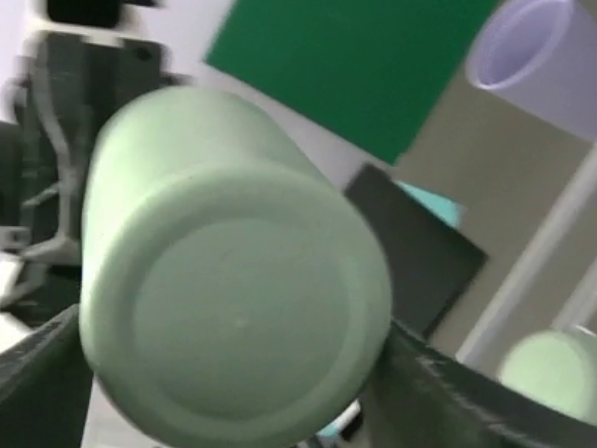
Of the two, the point at (478, 441) and the point at (517, 157), the one nearest the camera is the point at (478, 441).
The estimated depth of the point at (204, 310) from the camera is 4.1 inches.
The camera depth at the point at (548, 398) is 10.9 inches.
The point at (478, 441) and the point at (481, 366) sit about 18.6 inches from each other.
The vector from the point at (517, 157) to the point at (548, 398) has a length of 14.3 inches.
Between the point at (481, 366) and the point at (331, 198), the one more in the foreground is the point at (331, 198).
